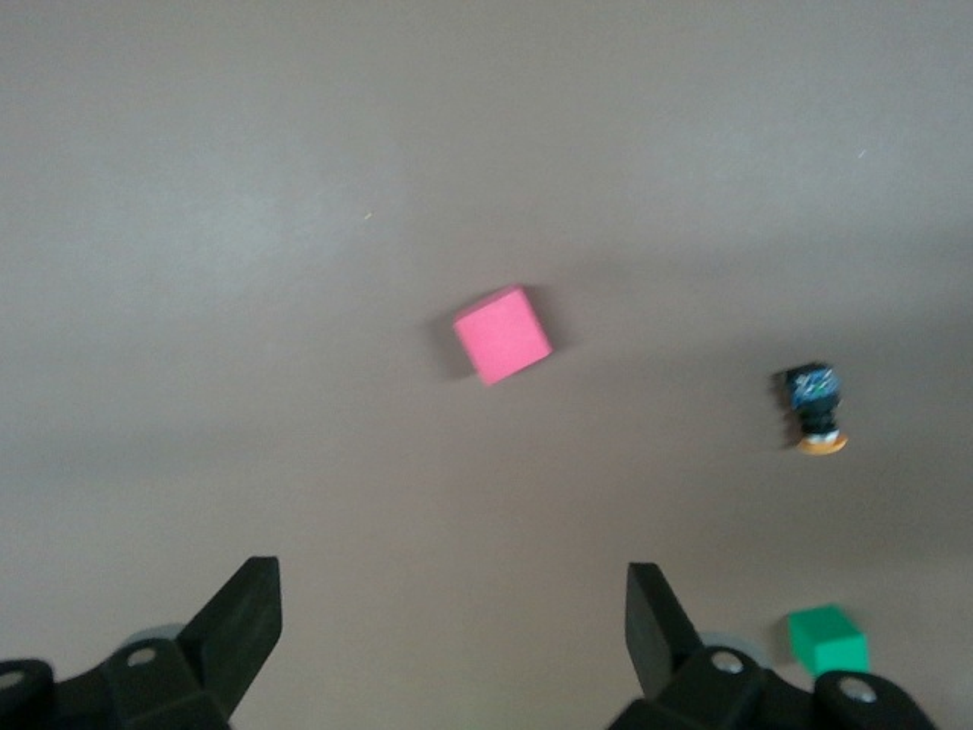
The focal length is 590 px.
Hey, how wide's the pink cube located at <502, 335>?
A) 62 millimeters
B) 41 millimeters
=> A)
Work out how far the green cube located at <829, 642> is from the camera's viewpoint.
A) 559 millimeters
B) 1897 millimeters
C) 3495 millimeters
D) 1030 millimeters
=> A)
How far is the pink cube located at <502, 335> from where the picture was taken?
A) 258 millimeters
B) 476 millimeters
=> B)
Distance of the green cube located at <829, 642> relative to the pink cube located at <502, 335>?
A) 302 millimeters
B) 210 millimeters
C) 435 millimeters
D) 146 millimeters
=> C)
